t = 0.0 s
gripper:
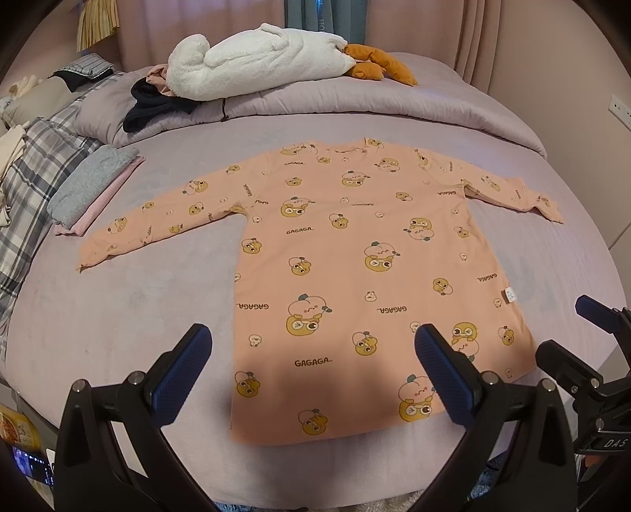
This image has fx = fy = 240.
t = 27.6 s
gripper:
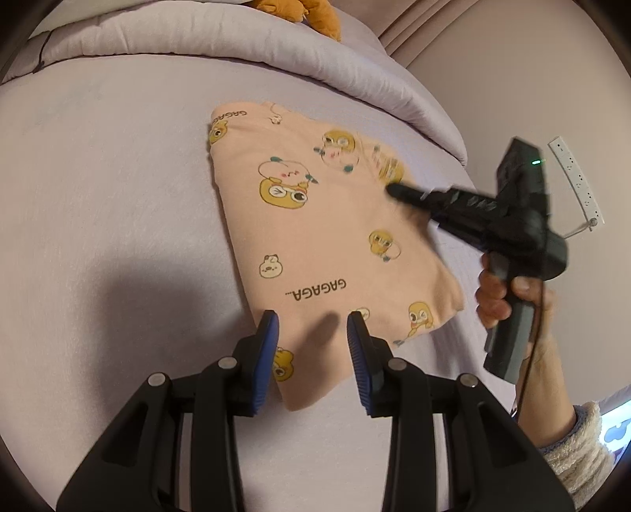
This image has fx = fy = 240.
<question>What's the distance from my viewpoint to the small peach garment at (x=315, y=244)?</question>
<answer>5.8 inches</answer>
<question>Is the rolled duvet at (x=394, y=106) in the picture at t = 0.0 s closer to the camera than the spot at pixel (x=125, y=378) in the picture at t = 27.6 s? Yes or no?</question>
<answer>no</answer>
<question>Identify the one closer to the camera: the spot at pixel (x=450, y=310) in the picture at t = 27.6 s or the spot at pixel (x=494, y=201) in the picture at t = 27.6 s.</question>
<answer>the spot at pixel (x=494, y=201) in the picture at t = 27.6 s</answer>
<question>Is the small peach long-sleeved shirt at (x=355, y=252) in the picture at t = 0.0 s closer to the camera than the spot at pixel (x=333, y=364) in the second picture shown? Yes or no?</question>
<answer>no</answer>
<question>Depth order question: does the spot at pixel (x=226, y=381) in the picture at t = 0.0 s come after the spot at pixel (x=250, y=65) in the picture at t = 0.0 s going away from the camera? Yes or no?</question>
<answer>no</answer>
